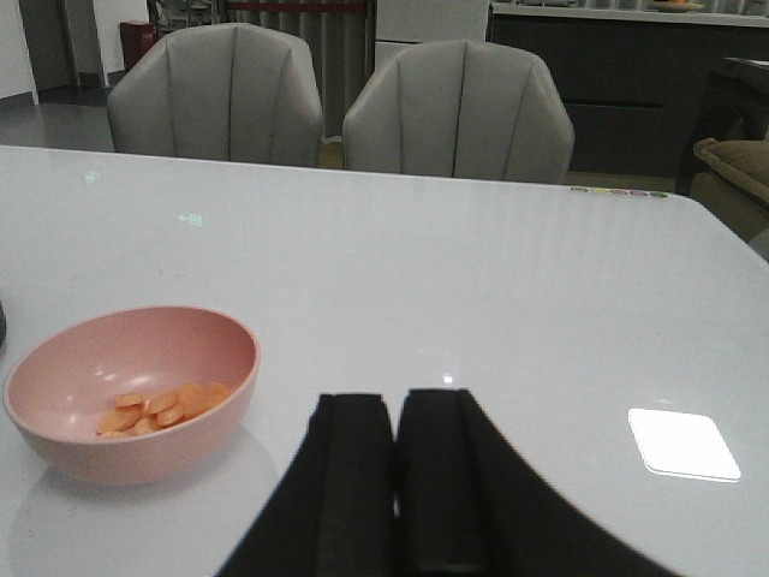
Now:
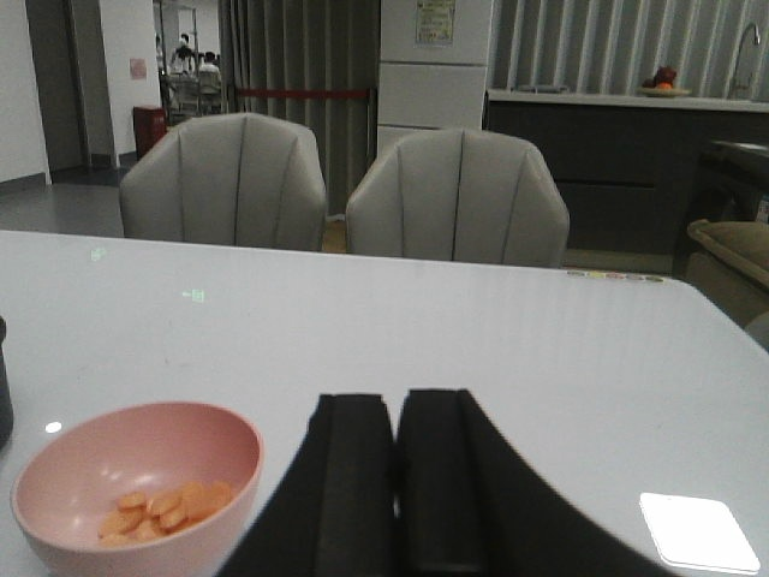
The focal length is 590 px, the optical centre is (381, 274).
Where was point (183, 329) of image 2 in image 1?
[177, 242]
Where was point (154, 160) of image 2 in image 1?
[142, 73]
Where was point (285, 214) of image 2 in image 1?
[280, 131]
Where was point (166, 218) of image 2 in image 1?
[157, 134]
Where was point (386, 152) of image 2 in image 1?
[385, 63]
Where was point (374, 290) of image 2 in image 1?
[372, 205]
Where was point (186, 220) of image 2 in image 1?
[177, 135]
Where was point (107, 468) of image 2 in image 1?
[102, 369]
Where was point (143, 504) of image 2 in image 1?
[140, 403]
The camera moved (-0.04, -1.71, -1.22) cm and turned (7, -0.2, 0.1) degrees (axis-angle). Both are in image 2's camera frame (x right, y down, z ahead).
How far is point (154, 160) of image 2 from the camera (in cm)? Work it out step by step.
In image 1: (142, 73)
Lens distortion: small
With the camera's turn undone = (142, 73) rotated by (-7, 0.2, -0.1) degrees = (152, 151)
Parallax in y = 151 - 160 = -9 px, too small to triangulate
Depth by eye ≈ 131.3 cm
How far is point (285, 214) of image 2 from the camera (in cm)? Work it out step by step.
In image 1: (280, 131)
Lens distortion: small
With the camera's turn undone = (280, 131) rotated by (-7, 0.2, -0.1) degrees = (284, 206)
Parallax in y = 206 - 214 = -8 px, too small to triangulate
Depth by eye ≈ 130.4 cm
